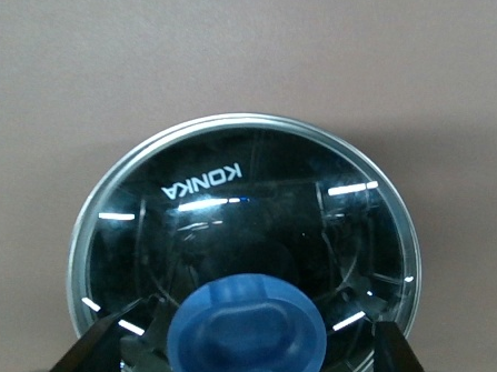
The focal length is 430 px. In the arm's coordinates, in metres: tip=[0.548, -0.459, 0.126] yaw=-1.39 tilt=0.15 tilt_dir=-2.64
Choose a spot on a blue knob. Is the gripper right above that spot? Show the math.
Blue knob: at (244, 338)
Going straight down, the gripper lands at: (248, 326)
Error right in the image ≈ -0.002 m
Error up in the image ≈ -0.005 m
Image right, in the arm's axes = (cos(yaw), sin(yaw)) = (cos(-1.39), sin(-1.39)) = (0.180, -0.984)
Image up, in the arm's axes = (-sin(yaw), cos(yaw)) = (0.984, 0.180)
Move = error right · image right + error up · image up = -0.002 · (0.180, -0.984) + (-0.005) · (0.984, 0.180) = (-0.005, 0.001) m
Goal = tip + move = (0.548, -0.459) + (-0.005, 0.001) = (0.543, -0.458) m
Distance to move = √((-0.005)² + 0.001²) = 0.005 m
Lined up (within 0.02 m)? 0.005 < 0.02, so yes
